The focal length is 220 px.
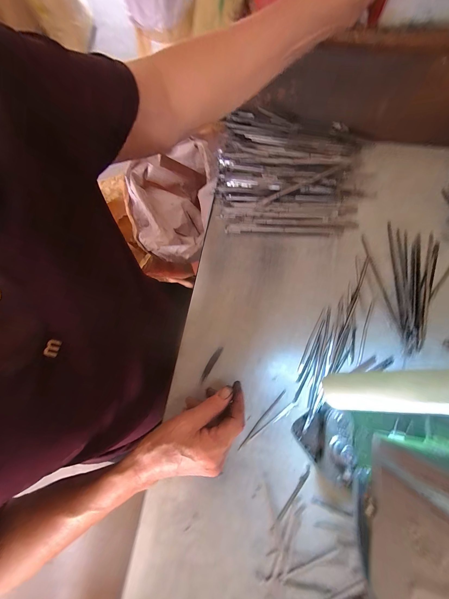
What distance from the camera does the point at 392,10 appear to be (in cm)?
34.7

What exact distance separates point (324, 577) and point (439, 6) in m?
0.815

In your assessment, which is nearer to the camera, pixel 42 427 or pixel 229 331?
pixel 42 427

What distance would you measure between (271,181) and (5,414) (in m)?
0.432

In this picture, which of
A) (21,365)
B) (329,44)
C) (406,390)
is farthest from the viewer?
(329,44)

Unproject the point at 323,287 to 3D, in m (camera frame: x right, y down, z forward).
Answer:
(0.153, -0.019, 0.333)

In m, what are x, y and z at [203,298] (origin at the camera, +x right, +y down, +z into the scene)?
(-0.032, -0.001, 0.337)

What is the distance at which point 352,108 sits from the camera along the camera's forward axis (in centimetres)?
39.4

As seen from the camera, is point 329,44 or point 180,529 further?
point 329,44

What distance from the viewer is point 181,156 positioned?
54.3 cm

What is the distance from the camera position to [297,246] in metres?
0.351

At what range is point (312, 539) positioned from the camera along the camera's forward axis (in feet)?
0.838

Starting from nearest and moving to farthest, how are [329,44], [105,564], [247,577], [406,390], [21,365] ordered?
[406,390] → [21,365] → [247,577] → [329,44] → [105,564]

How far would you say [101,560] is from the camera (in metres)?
0.860

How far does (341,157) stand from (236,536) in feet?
1.869

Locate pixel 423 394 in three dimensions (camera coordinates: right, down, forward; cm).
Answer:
(11.7, 5.6, 12.6)

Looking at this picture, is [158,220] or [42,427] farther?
[158,220]

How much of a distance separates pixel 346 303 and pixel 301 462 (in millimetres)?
226

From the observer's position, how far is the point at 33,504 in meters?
0.251

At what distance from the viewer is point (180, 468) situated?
21.7 centimetres

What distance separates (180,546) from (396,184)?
24.63 inches

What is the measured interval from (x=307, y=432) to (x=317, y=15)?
468 mm

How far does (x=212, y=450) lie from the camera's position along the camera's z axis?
212mm
